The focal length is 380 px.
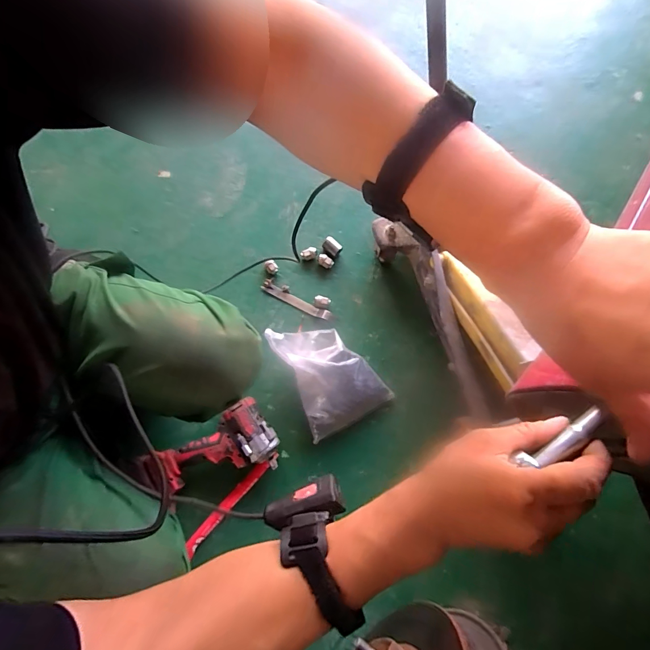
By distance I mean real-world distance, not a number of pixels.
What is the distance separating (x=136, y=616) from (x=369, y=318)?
63.3cm

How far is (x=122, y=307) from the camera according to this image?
0.452 meters

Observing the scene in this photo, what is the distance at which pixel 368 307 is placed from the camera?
0.819m

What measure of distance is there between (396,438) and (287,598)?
50.1cm

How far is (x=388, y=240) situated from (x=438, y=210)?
563 mm

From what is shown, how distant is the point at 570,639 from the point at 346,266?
828mm

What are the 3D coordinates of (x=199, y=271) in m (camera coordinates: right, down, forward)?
(-0.270, -0.116, 0.818)

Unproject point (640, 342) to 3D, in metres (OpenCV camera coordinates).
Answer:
(0.146, 0.008, 0.175)

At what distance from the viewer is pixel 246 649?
9.88 inches

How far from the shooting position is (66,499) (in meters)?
0.424

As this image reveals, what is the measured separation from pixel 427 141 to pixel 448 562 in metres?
0.765

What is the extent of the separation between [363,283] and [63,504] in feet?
2.062

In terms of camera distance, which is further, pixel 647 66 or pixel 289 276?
pixel 647 66

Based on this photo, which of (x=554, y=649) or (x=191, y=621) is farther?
(x=554, y=649)

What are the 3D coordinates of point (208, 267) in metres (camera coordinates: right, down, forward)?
(-0.253, -0.125, 0.821)

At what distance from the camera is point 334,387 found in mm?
698

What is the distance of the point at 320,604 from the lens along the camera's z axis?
0.265m

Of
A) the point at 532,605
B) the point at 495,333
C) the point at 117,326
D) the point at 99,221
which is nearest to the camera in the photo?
the point at 117,326

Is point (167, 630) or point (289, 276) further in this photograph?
point (289, 276)

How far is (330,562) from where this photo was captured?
27.6cm

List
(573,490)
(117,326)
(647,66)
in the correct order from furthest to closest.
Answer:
(647,66), (117,326), (573,490)

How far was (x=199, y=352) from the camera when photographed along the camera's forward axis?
1.395 ft

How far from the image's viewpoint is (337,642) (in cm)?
66.7
